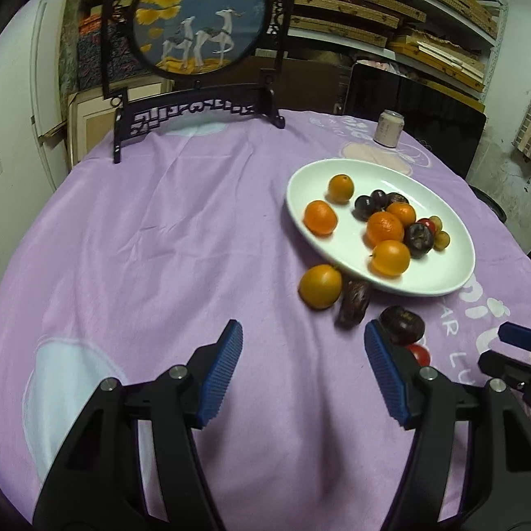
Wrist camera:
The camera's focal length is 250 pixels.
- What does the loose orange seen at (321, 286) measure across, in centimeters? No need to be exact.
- 4 cm.
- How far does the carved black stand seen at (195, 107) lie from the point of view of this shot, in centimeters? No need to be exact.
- 45 cm.
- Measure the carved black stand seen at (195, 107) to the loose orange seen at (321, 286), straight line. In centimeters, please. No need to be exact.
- 50 cm.
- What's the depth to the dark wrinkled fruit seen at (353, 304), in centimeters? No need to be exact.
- 20 cm.
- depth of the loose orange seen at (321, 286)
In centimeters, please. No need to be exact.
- 21 cm.
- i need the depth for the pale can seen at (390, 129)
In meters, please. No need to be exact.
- 0.54 m.
